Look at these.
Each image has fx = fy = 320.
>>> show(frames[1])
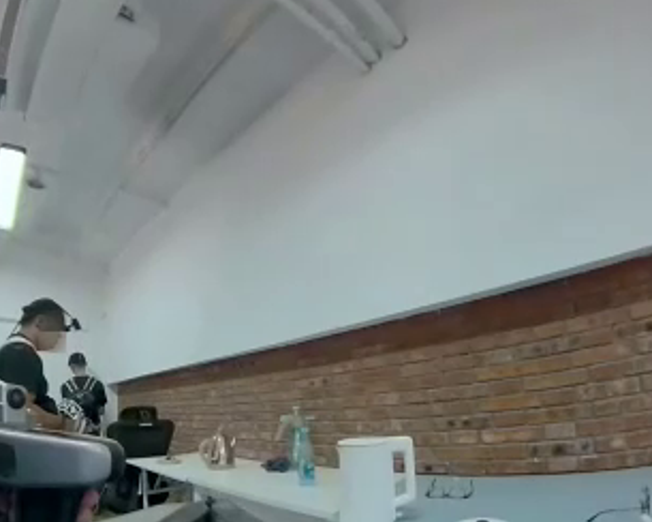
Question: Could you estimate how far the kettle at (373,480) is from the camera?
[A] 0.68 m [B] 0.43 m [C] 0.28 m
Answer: A

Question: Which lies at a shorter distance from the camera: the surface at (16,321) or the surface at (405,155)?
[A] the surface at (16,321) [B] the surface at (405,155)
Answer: B

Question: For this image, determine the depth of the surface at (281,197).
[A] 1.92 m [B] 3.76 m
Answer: A

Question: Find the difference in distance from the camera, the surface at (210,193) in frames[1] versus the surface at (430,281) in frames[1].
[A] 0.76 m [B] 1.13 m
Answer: B

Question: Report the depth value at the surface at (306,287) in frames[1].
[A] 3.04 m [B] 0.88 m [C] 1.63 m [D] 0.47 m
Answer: C

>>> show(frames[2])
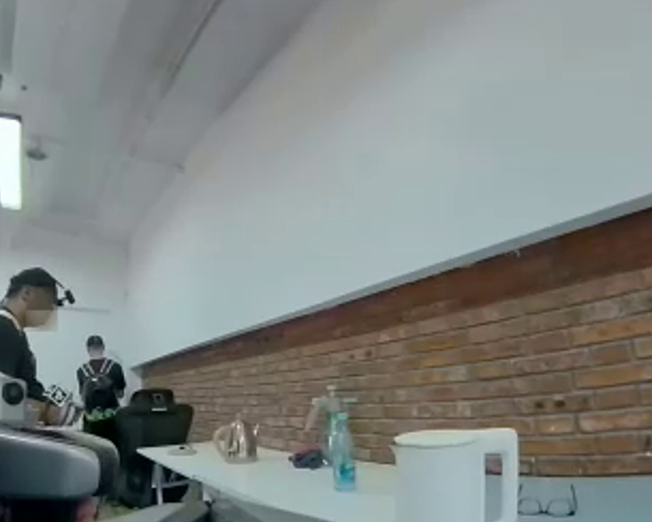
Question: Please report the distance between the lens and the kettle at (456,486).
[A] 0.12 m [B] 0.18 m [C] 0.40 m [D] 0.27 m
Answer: C

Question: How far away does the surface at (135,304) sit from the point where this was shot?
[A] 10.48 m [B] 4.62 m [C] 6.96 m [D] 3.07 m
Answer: D

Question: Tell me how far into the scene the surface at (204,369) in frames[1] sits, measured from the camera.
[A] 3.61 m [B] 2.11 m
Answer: B

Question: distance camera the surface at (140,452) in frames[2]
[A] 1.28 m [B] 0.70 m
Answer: A

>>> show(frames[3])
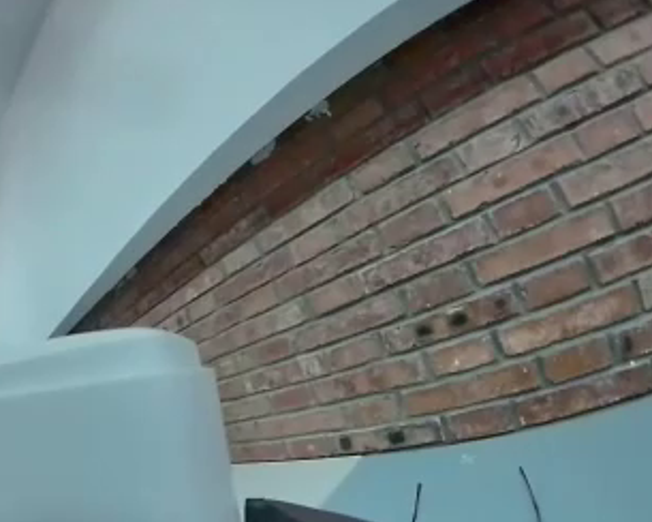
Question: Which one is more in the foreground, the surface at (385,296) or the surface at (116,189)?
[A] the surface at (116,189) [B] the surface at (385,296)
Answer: B

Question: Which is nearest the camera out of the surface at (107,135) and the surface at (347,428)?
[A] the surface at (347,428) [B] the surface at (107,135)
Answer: A

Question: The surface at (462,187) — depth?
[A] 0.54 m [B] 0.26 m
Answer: A

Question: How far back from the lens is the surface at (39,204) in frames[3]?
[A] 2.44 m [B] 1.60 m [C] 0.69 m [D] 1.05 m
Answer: D

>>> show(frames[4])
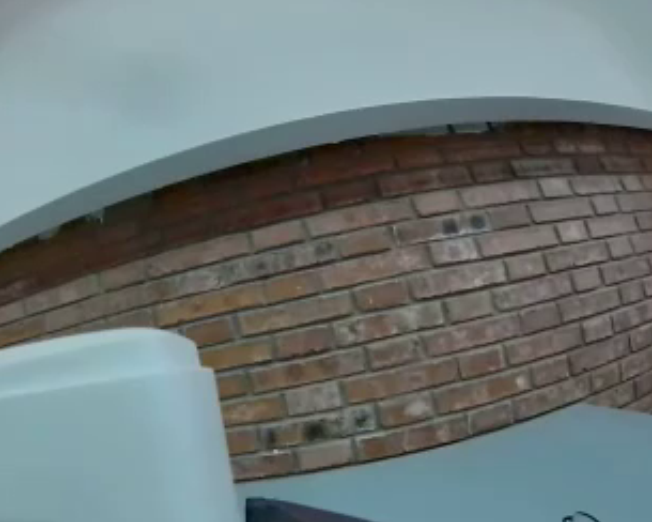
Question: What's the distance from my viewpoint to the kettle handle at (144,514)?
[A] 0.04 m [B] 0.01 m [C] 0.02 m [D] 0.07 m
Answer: A

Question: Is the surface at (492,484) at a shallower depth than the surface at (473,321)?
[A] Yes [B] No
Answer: A

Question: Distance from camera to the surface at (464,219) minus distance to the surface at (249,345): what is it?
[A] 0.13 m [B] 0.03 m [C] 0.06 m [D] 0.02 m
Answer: A

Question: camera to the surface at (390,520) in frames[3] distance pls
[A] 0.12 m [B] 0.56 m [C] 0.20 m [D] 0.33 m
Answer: D

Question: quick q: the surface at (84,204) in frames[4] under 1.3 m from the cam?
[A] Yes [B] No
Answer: A

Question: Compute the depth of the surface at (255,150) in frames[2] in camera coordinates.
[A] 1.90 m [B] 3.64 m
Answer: A

